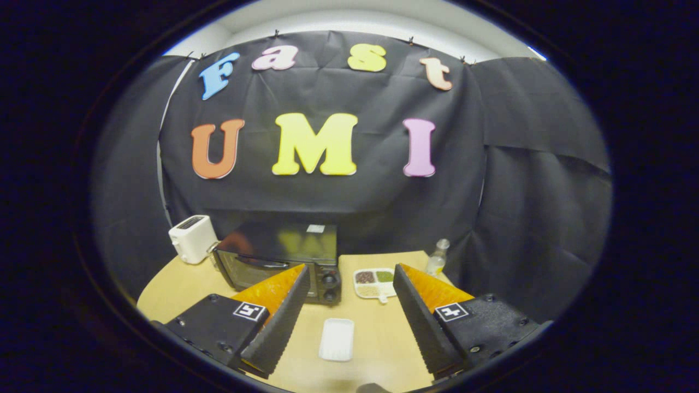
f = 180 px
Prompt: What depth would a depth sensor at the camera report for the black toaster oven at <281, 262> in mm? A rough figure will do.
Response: 354

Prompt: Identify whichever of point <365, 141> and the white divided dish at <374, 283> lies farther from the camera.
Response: point <365, 141>

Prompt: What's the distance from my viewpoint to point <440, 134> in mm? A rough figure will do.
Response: 713

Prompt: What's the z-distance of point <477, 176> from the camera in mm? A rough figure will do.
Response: 766

